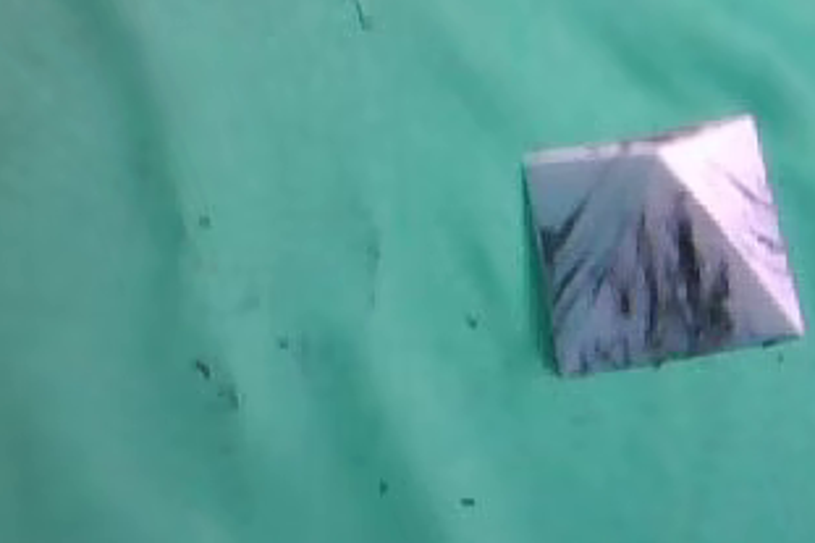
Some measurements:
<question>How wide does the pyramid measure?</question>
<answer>Somewhere near 0.061 m.</answer>
